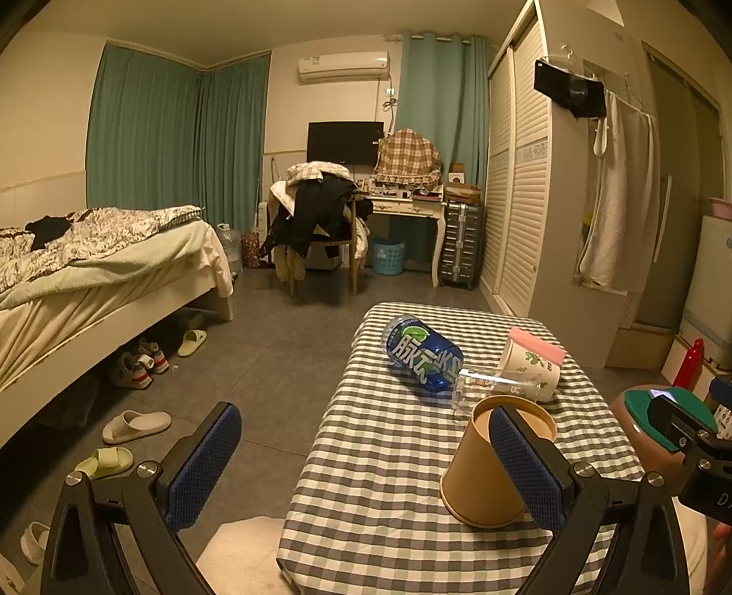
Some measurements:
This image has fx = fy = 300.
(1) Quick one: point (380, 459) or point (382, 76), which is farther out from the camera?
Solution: point (382, 76)
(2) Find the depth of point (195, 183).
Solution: 3.0 m
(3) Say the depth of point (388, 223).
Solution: 2.7 m
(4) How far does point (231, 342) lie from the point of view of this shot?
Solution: 1.4 m
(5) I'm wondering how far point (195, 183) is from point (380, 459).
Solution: 3.7 m
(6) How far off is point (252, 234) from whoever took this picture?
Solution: 2.8 m
